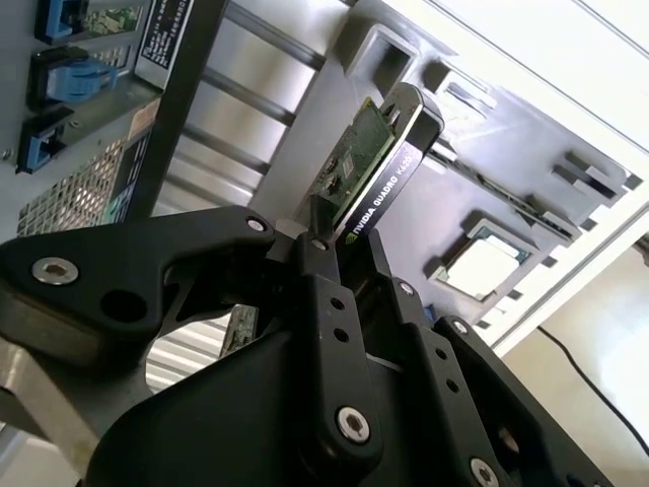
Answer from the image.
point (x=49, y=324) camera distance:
0.060 m
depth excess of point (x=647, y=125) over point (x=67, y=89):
0.144 m
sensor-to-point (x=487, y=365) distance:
0.101 m
